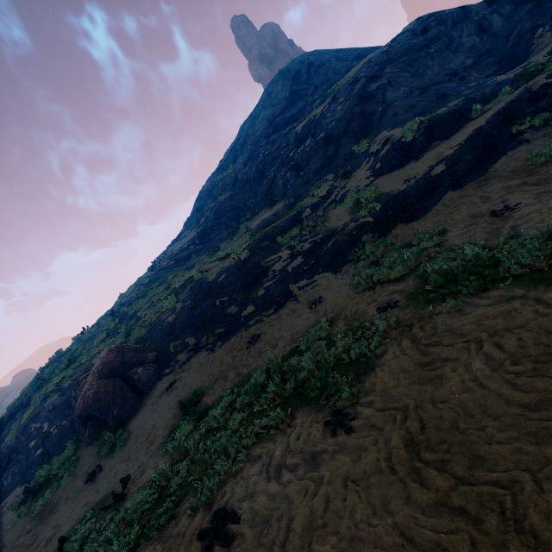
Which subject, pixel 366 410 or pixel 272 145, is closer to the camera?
pixel 366 410

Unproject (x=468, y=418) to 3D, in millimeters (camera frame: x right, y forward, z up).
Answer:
(2058, 2947, -1524)

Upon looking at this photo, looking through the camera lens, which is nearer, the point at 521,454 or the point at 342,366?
the point at 521,454

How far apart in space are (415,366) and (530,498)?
2.09m

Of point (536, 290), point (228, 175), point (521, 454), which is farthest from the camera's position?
point (228, 175)

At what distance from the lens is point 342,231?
12.0m

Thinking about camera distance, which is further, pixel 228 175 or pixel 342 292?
pixel 228 175

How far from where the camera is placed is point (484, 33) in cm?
1875

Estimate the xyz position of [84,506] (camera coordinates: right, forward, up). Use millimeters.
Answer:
(-5456, 7883, -6590)

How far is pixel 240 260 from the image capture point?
15.2 meters

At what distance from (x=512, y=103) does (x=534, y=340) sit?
12090 millimetres

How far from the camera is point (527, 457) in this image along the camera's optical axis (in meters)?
2.32

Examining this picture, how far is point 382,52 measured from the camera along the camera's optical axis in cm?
2123

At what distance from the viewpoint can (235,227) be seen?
81.8 ft

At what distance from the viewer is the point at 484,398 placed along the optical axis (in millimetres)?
3027

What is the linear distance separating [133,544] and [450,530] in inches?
189

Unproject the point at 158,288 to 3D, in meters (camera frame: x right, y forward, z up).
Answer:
(-9.18, 21.53, -0.98)

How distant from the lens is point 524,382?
288 cm

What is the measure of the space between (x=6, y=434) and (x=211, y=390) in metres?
19.5

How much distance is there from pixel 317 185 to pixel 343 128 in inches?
193

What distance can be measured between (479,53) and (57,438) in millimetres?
33408

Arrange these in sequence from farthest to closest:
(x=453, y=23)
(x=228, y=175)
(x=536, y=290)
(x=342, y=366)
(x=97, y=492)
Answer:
(x=228, y=175)
(x=453, y=23)
(x=97, y=492)
(x=342, y=366)
(x=536, y=290)

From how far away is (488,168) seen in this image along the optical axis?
9.53 metres
